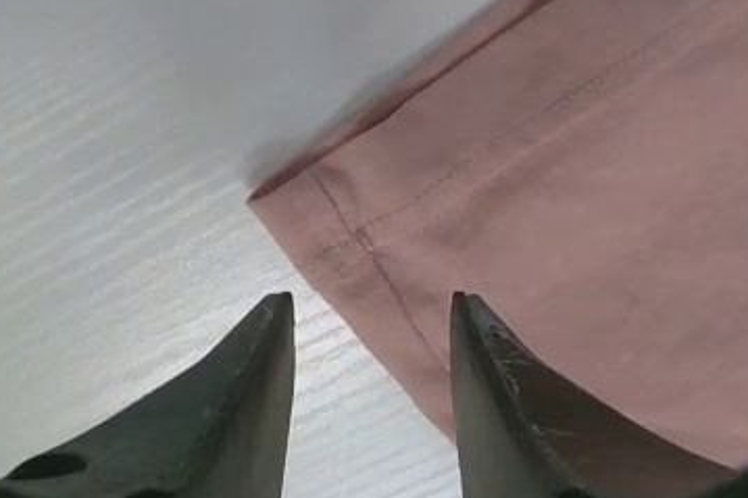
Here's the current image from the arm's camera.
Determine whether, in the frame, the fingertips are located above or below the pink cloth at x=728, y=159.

Below.

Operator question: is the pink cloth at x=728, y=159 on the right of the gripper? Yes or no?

Yes.

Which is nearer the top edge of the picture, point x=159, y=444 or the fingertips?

The fingertips.

